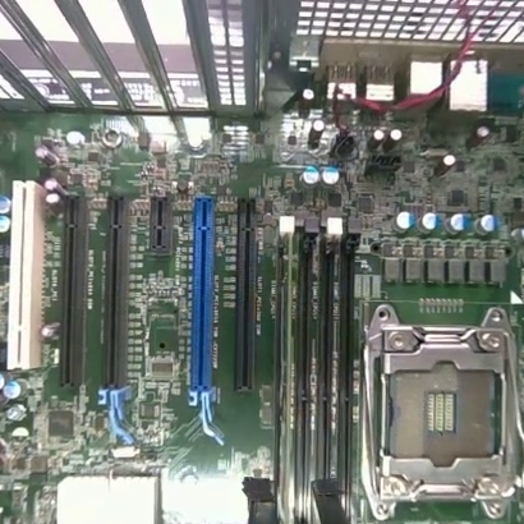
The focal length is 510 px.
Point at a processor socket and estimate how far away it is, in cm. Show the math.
Position in the image: (441, 427)
Endpoints: (442, 327), (444, 499)
Apparent span = √((444 − 442)² + (499 − 327)²) = 172 px
Actual span ≈ 8.4 cm
Distance from the camera = focal length × actual span / apparent span = 510 × 8.4 / 172 = 24.9 cm
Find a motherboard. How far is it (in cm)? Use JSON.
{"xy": [297, 299], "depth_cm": 24.6}
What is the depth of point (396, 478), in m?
0.242
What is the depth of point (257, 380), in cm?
24.6
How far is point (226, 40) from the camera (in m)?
0.182
